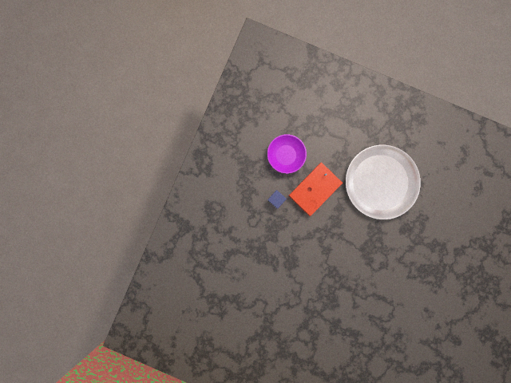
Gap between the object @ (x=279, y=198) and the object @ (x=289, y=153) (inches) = 2
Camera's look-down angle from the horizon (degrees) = 87
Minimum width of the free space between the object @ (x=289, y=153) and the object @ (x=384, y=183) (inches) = 5
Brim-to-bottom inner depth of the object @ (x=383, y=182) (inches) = 1
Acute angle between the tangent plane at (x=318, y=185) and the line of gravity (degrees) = 90
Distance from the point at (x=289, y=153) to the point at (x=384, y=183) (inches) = 12
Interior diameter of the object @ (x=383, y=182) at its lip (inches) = 9
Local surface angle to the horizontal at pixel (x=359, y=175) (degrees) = 0
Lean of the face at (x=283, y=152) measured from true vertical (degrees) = 90
